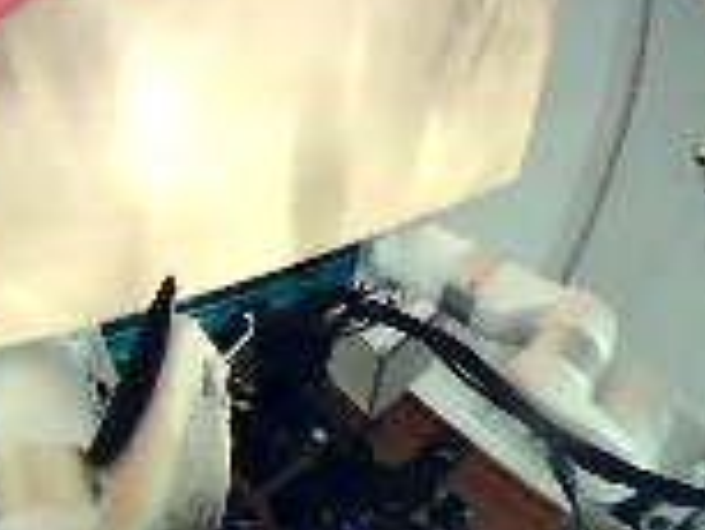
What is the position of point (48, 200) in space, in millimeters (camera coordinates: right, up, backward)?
(-174, 27, -153)

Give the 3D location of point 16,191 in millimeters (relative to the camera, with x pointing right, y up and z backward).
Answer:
(-186, 28, -137)

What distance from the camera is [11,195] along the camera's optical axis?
0.14m

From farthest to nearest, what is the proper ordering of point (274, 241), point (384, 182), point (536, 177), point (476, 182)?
point (536, 177), point (476, 182), point (384, 182), point (274, 241)

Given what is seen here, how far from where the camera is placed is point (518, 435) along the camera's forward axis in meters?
1.40

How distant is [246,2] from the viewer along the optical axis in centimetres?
16.7

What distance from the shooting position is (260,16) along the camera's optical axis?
0.18 m

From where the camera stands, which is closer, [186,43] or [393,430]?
[186,43]

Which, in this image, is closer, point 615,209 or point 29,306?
point 29,306

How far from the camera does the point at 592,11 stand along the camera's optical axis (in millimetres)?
718

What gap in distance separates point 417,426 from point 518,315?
1.36 m

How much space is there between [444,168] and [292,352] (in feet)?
1.09

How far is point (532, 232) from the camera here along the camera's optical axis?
1147mm

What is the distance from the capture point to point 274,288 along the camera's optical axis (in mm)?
401

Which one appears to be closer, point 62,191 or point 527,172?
point 62,191

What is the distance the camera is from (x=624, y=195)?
89.2 cm

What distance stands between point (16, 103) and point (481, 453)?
1744 millimetres

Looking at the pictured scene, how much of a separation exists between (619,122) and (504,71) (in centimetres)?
67.8

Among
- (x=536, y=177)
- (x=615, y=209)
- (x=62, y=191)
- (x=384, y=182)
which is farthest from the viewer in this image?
(x=536, y=177)

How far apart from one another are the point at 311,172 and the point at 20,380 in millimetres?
275

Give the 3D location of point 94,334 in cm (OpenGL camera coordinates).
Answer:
(-21.9, -7.3, -26.0)

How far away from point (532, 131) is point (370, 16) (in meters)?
0.98

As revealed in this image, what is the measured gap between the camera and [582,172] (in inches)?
37.60
